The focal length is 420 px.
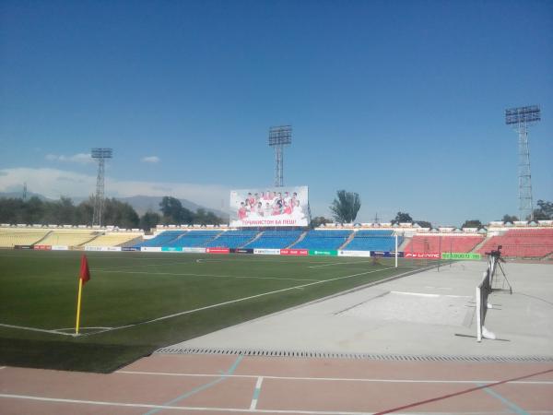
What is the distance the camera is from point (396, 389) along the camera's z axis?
6289 millimetres

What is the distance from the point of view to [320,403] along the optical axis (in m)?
5.73

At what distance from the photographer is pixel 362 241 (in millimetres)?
61875

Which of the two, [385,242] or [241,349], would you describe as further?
[385,242]

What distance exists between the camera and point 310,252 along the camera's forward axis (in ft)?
192

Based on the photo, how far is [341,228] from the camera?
7038cm

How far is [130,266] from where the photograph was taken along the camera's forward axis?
34562 mm

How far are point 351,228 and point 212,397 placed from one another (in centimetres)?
6528

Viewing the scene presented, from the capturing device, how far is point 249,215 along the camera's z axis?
65188 millimetres

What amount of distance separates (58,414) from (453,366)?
21.2 feet

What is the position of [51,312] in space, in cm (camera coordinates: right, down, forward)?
(-705, 327, 1304)

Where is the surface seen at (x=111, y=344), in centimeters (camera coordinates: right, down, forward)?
(-354, 293, 892)

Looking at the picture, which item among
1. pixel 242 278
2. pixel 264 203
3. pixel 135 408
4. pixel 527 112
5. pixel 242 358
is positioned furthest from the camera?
pixel 264 203

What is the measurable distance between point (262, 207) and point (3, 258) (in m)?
34.2

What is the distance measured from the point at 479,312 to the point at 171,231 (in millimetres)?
73729

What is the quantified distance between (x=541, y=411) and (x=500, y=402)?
0.49 meters

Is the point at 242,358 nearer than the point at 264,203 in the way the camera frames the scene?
Yes

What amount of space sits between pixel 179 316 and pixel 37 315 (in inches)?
165

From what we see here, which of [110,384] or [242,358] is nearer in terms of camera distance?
[110,384]

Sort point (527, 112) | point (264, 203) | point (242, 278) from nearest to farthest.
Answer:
point (242, 278)
point (527, 112)
point (264, 203)

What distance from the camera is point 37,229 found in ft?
254

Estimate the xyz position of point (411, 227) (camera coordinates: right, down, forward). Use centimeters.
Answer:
(2117, 311, 6531)

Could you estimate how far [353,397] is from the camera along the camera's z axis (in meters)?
6.00
